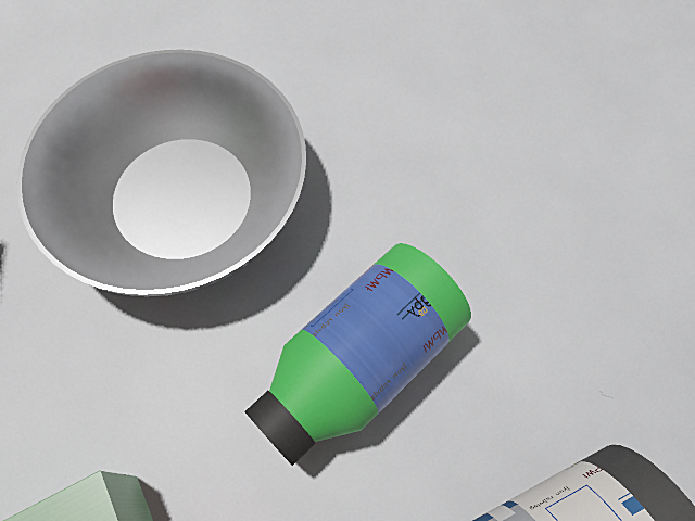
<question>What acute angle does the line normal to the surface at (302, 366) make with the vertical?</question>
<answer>35°</answer>
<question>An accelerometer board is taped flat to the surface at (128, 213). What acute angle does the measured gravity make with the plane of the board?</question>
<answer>90°</answer>
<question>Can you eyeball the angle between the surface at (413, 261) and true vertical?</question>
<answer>69°</answer>
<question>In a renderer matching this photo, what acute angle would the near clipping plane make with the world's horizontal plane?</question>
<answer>23°</answer>
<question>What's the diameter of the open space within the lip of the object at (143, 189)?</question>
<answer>13.2 centimeters</answer>
